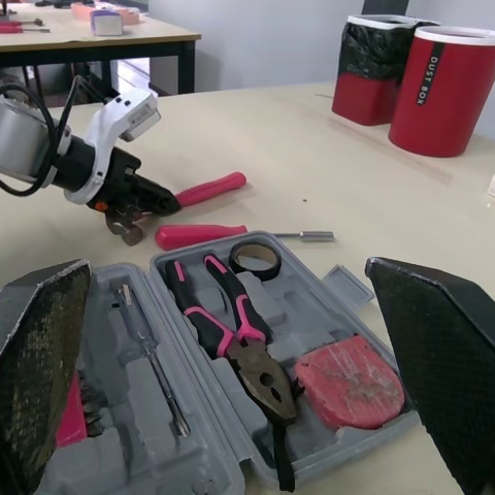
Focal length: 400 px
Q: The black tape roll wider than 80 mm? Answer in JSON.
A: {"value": false}
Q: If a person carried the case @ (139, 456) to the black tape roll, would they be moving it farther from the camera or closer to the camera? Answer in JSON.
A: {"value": "farther"}
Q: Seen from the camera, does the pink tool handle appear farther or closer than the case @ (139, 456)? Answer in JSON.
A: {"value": "farther"}
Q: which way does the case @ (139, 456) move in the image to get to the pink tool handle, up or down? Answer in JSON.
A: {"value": "up"}
